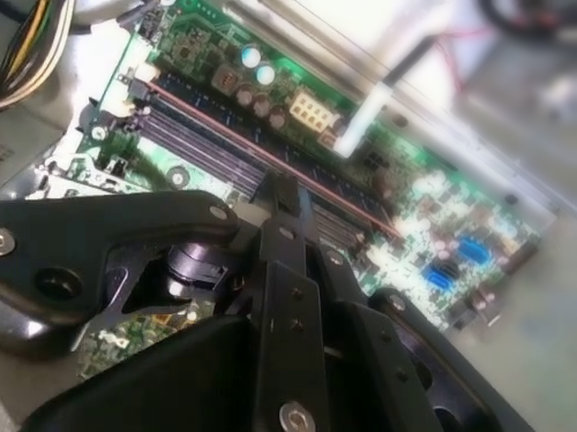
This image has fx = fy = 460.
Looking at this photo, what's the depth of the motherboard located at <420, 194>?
24.8 centimetres

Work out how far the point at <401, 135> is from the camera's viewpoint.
23.3 centimetres

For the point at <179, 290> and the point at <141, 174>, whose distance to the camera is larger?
The point at <141, 174>

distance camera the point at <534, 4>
16.4 centimetres

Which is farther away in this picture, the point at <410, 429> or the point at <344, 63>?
The point at <344, 63>

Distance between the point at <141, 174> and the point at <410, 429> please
19.5 centimetres

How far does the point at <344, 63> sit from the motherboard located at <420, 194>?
8.0 centimetres

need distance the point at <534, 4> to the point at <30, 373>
18.7 centimetres

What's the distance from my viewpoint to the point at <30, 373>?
6.2 centimetres

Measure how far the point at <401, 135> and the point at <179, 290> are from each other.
16.2 centimetres

